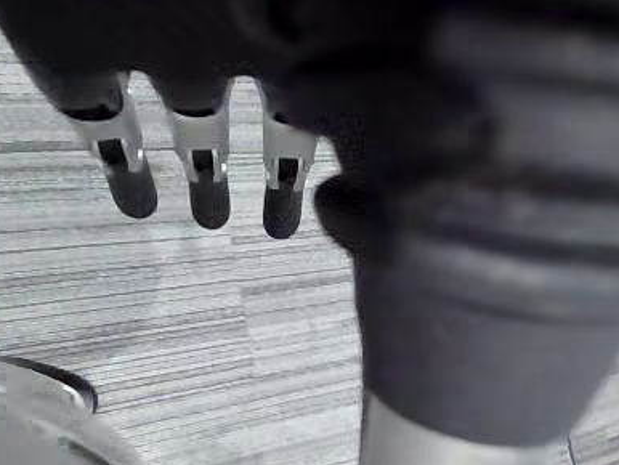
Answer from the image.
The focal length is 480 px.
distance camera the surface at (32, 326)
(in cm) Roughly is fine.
approximately 51 cm
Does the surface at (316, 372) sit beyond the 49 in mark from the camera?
no
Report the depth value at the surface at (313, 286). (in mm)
approximately 657 mm
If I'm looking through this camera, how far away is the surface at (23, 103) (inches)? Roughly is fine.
approximately 23 in
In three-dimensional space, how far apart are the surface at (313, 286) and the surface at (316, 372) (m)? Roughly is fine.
approximately 0.12 m
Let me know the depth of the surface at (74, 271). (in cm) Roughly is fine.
approximately 55 cm
